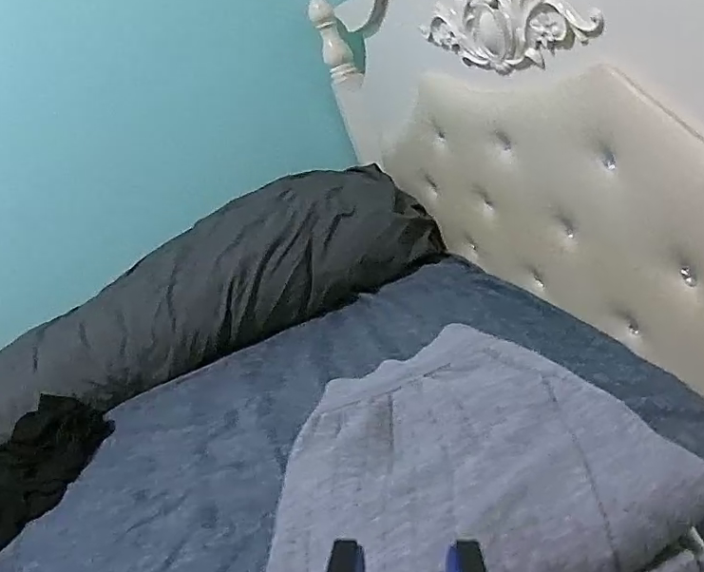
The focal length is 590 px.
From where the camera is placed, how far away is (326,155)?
1419 mm

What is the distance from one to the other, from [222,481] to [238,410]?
6.47 inches

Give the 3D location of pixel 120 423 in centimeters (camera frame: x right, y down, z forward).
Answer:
(-42.0, 22.9, 97.7)

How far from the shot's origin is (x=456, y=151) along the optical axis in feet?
2.929

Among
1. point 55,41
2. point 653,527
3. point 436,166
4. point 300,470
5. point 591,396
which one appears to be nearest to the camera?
point 653,527

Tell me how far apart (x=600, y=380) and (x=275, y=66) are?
3.510 feet

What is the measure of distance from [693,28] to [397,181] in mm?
807

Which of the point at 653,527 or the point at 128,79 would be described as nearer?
the point at 653,527

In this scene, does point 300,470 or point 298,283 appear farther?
point 298,283

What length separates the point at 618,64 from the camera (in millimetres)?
502

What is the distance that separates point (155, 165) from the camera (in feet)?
4.274

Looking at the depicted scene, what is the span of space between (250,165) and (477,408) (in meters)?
1.132

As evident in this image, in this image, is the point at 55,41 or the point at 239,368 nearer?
the point at 239,368

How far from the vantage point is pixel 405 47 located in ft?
3.049

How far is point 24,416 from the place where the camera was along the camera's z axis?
37.29 inches

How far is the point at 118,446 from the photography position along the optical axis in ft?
3.004

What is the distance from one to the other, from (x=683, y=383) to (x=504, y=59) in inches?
17.16

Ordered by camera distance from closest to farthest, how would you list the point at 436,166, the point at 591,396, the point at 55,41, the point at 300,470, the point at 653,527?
the point at 653,527
the point at 591,396
the point at 300,470
the point at 436,166
the point at 55,41

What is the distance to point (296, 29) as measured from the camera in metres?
1.323

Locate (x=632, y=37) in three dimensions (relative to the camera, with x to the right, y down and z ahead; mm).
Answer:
(248, -245, 469)

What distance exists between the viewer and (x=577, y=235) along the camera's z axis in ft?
2.184

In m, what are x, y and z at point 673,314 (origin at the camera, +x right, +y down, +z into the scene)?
(0.318, 0.017, 0.525)

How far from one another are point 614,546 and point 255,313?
0.854 m
